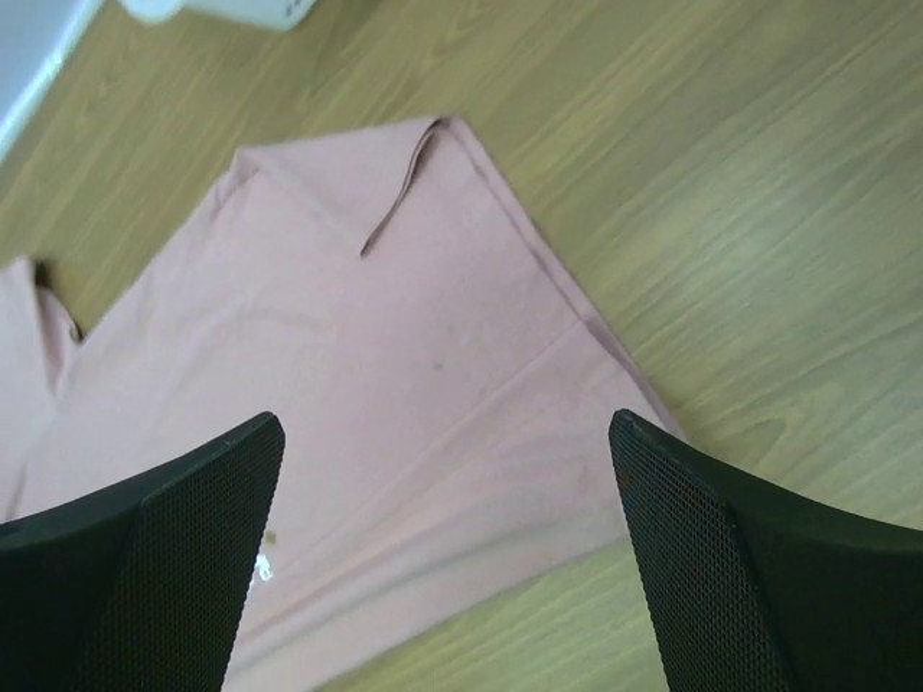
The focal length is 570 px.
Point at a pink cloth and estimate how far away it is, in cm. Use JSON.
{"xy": [361, 287], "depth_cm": 37.3}
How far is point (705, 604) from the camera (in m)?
0.09
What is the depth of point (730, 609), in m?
0.08
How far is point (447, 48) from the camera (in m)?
0.34
